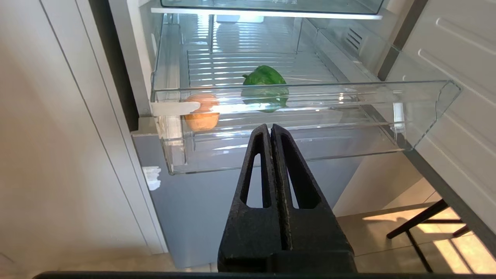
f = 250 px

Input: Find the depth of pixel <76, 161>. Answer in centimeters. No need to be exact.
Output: 65
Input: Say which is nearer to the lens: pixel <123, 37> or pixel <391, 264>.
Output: pixel <123, 37>
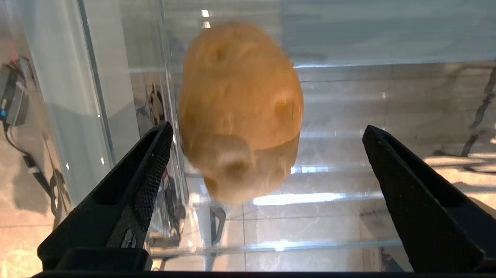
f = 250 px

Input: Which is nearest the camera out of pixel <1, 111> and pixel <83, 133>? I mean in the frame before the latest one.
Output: pixel <1, 111>
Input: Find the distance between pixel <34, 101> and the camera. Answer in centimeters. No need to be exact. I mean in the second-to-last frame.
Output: 51
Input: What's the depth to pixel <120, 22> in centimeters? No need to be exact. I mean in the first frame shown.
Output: 44
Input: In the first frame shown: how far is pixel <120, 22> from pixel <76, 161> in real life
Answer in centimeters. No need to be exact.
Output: 40
